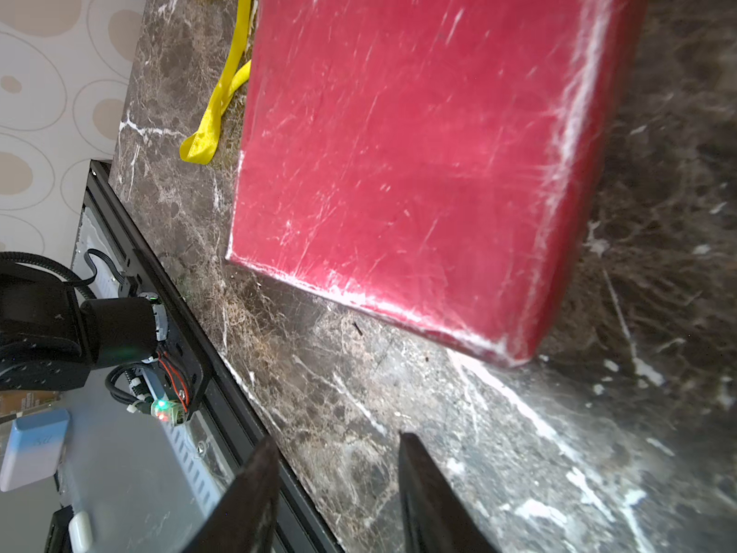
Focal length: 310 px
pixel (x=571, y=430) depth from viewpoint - 5.6 inches
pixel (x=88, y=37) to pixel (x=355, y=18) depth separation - 10.3 inches
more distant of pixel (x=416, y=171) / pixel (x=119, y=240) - pixel (x=119, y=240)
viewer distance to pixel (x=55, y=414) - 19.1 inches
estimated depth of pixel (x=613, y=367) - 5.4 inches
